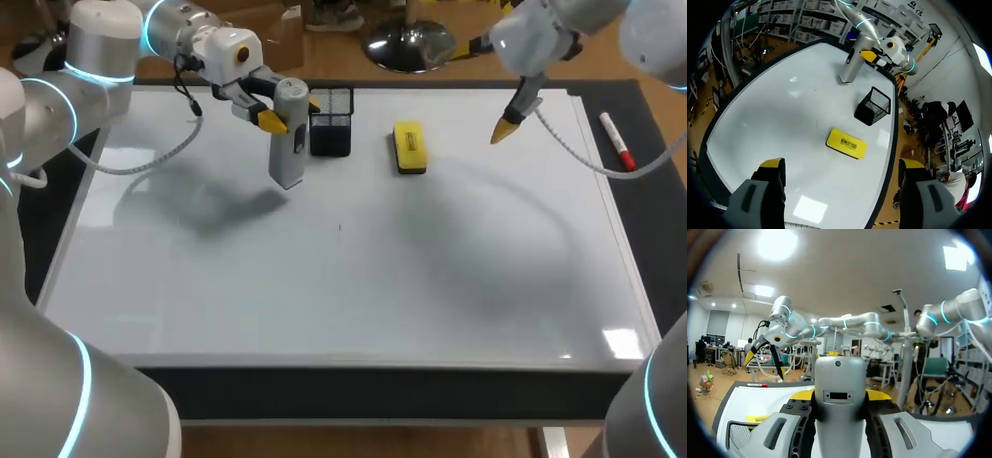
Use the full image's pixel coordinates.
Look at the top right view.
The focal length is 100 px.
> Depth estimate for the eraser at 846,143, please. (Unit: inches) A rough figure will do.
10 inches
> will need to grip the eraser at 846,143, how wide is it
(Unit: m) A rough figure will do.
0.05 meters
